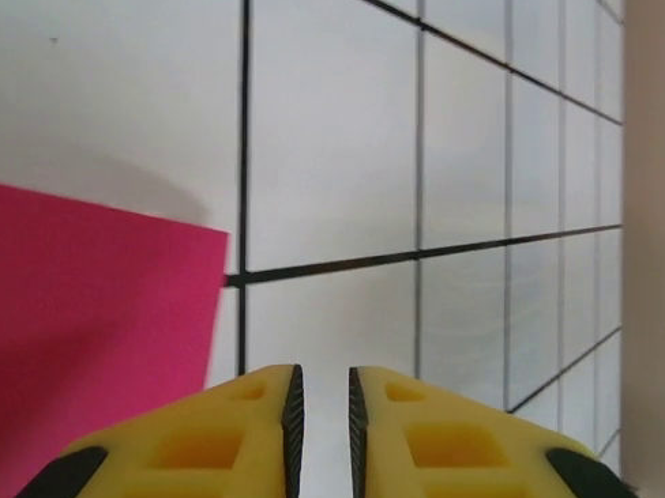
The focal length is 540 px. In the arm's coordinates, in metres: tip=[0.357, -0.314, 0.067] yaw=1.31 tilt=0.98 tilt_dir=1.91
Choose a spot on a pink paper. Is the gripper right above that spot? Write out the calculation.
Pink paper: pixel (51, 319)
Going straight down, the gripper lands at: (141, 337)
Gap right in the picture ≈ -0.021 m
Gap up in the picture ≈ 0.008 m
Picture right, in the arm's axes = (cos(yaw), sin(yaw)) = (cos(1.31), sin(1.31)) = (0.258, 0.966)
Picture up, in the arm's axes = (-sin(yaw), cos(yaw)) = (-0.966, 0.258)
Move = gap right * picture right + gap up * picture up = -0.021 * (0.258, 0.966) + 0.008 * (-0.966, 0.258) = (-0.013, -0.018) m
New position = tip + move = (0.357, -0.314) + (-0.013, -0.018) = (0.344, -0.332) m
Length of the move = sqrt((-0.013)^2 + (-0.018)^2) = 0.022 m
Lined up (within 0.02 m)? 0.022 >= 0.02, so no
